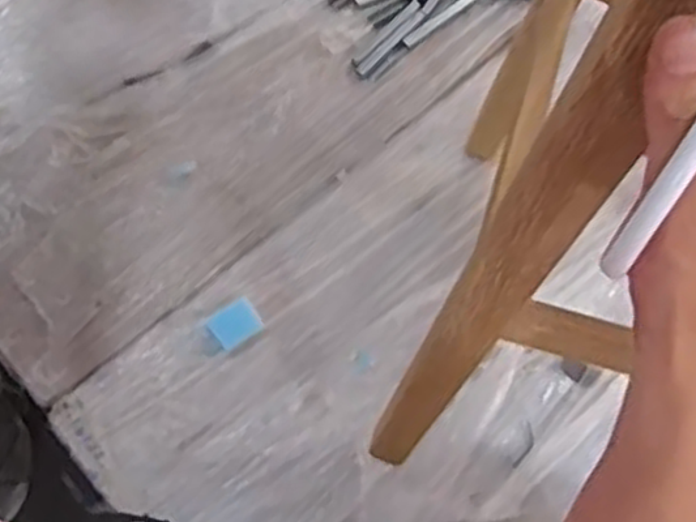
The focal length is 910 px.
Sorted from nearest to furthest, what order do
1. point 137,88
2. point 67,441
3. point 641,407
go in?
point 641,407 < point 67,441 < point 137,88

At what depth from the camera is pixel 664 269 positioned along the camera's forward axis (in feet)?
1.049

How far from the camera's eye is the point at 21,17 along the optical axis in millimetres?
981

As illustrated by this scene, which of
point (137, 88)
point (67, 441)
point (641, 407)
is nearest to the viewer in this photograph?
point (641, 407)

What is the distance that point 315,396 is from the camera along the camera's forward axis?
86.8 cm

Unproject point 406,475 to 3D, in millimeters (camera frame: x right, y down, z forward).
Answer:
(54, 201, 862)

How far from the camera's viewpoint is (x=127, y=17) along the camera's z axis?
3.179 ft

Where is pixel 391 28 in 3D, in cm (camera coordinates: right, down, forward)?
(4.7, -25.5, 98.9)

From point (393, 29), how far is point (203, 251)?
32.5cm

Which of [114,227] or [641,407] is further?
[114,227]

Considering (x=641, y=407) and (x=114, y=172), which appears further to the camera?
(x=114, y=172)

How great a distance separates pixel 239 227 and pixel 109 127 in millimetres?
175

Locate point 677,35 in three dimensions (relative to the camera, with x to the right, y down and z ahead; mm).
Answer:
(105, -72, 294)

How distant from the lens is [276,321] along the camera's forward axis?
2.919 ft

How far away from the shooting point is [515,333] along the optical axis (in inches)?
22.32

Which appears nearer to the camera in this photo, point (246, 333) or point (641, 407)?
point (641, 407)

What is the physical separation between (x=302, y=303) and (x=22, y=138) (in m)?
0.340

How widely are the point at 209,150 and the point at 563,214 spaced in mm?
538

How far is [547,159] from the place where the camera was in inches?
17.19

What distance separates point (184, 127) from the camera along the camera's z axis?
931 millimetres

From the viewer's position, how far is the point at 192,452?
84.8cm

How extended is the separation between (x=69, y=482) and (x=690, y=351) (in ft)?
3.868

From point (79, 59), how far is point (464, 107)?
420mm
